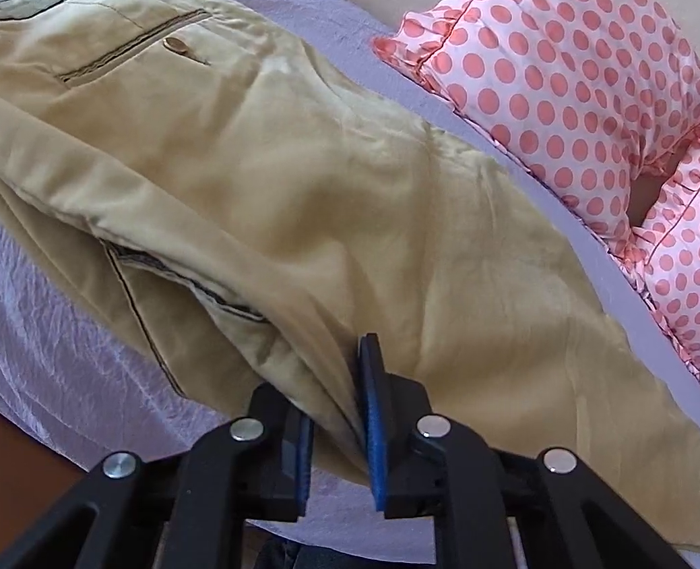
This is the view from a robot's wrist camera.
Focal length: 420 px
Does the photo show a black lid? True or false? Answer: False.
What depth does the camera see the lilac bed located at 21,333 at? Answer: Approximately 0.135 m.
